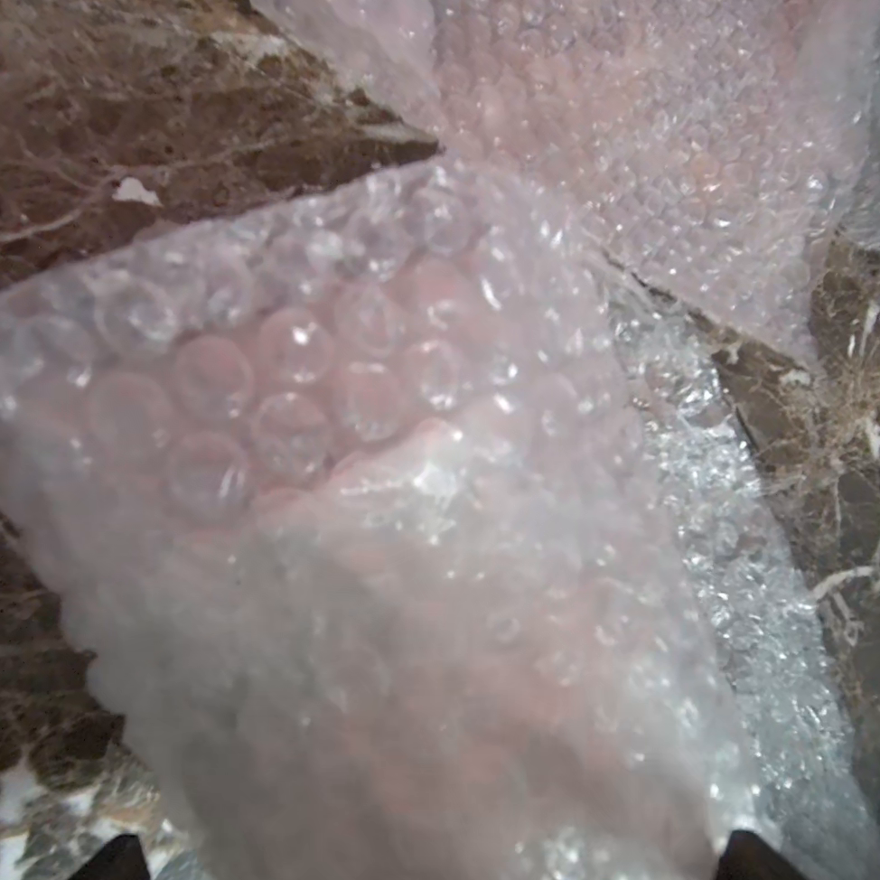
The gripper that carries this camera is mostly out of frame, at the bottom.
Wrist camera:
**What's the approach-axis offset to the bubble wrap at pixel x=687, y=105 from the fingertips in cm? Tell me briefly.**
I'd say 16.7 cm.

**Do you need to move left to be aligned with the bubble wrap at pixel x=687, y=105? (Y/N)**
N.

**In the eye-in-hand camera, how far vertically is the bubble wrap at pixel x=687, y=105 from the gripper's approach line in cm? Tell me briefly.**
Shift 11.2 cm up to line up.

